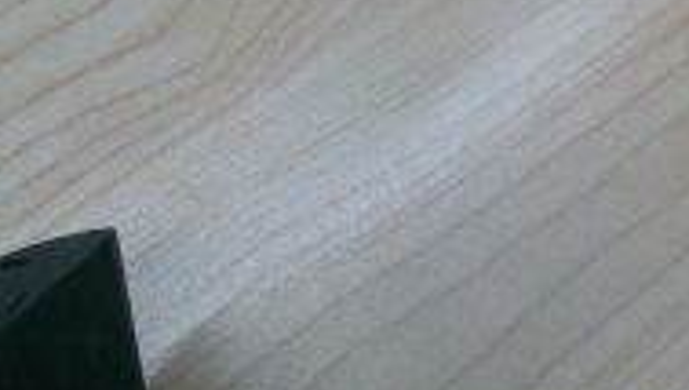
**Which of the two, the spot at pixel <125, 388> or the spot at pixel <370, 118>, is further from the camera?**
The spot at pixel <370, 118>.

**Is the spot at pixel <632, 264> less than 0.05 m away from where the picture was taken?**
No.

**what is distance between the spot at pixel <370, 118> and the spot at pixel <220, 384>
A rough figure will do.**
0.04 m.

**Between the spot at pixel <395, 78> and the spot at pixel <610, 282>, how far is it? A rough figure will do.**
0.04 m.

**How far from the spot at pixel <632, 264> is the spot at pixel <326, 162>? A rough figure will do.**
0.04 m.

